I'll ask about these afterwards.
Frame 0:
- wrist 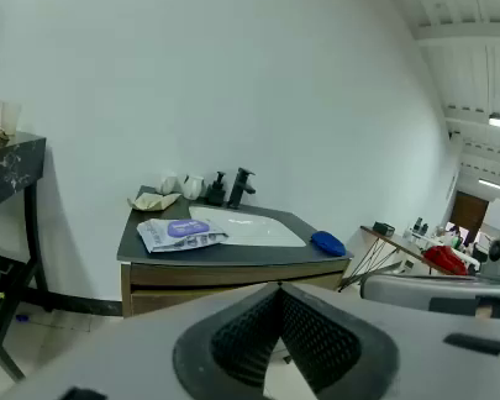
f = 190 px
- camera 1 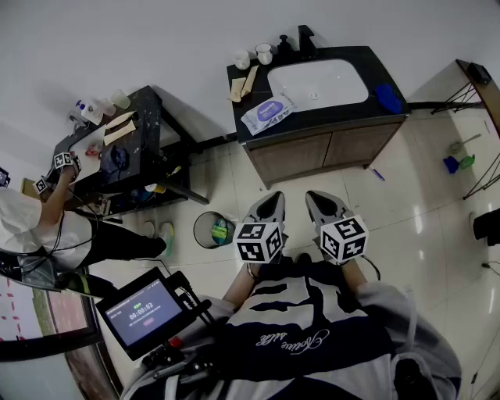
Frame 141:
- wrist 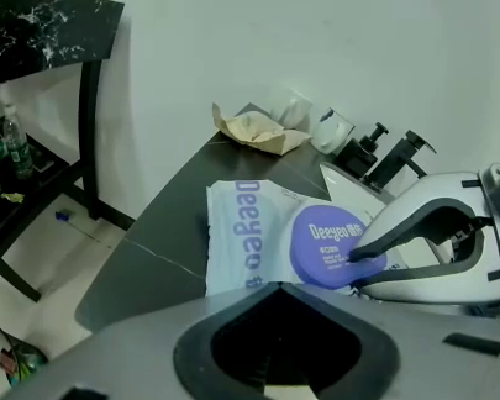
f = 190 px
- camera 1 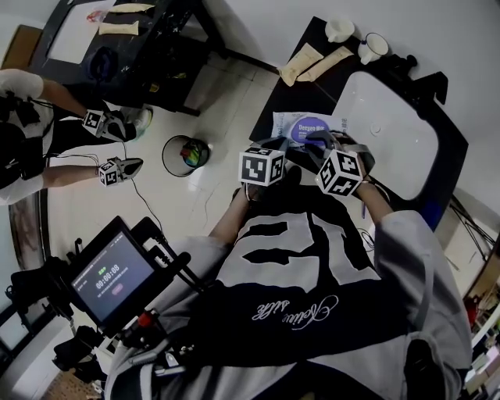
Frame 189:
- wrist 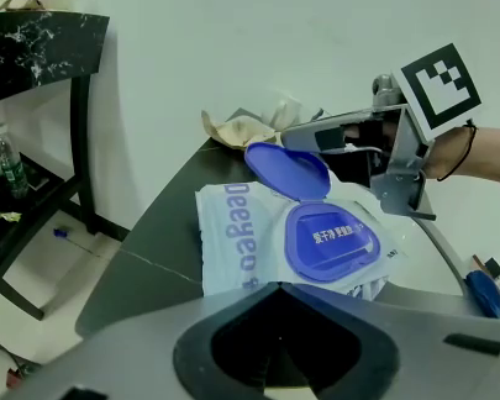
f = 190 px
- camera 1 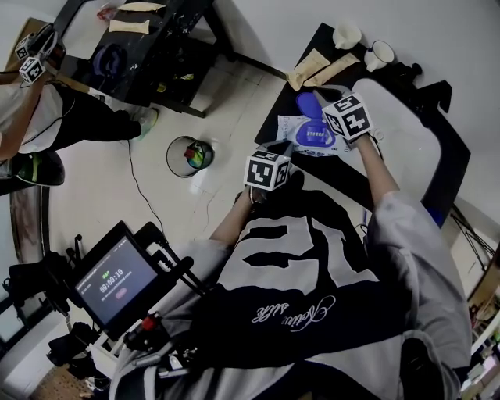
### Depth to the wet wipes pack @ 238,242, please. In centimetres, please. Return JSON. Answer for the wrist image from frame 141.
{"answer_cm": 10.3}

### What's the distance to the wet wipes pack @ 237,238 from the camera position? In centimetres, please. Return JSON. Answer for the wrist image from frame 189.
{"answer_cm": 10.4}

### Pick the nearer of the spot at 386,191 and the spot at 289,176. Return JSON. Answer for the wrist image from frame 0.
{"answer": "spot at 289,176"}

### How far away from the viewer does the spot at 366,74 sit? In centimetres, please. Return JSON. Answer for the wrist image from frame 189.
{"answer_cm": 33.4}

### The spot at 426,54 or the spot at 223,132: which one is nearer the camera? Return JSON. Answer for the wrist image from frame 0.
{"answer": "spot at 223,132"}

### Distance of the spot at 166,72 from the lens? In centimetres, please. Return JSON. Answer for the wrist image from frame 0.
{"answer_cm": 59.5}

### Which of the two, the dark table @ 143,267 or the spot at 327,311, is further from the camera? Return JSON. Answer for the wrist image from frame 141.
{"answer": "dark table @ 143,267"}

